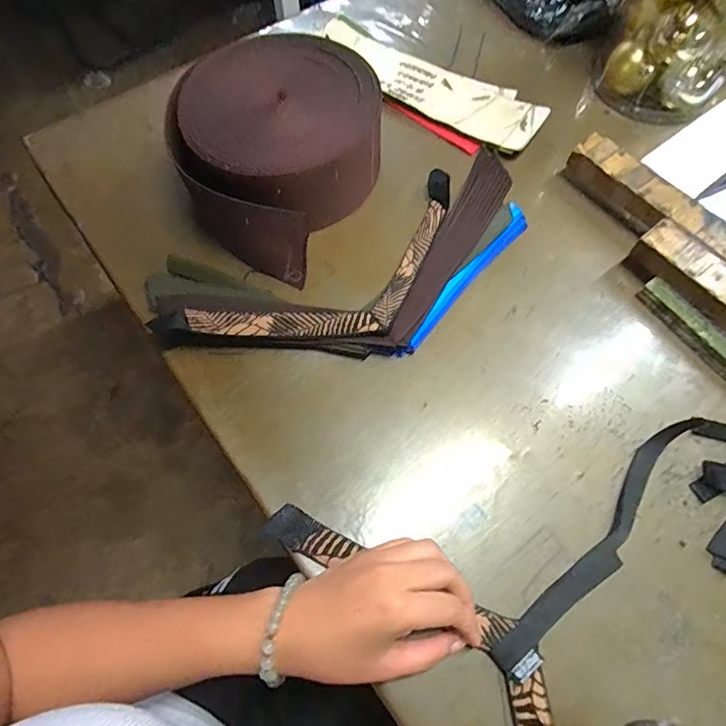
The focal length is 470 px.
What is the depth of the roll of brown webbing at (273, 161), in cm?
46.2
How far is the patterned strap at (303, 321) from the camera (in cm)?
42.7
